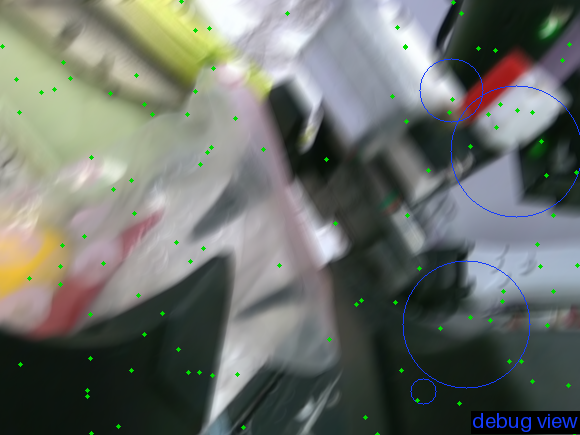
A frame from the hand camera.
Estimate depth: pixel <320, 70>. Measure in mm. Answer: 112
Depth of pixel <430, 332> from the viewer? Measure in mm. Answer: 72
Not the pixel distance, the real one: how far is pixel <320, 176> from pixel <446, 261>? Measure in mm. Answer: 315
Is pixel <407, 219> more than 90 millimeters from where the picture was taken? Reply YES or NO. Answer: YES
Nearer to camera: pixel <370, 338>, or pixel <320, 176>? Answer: pixel <370, 338>
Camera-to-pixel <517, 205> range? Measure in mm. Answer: 666
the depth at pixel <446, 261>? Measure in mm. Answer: 444
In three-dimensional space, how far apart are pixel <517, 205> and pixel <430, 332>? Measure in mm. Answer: 716
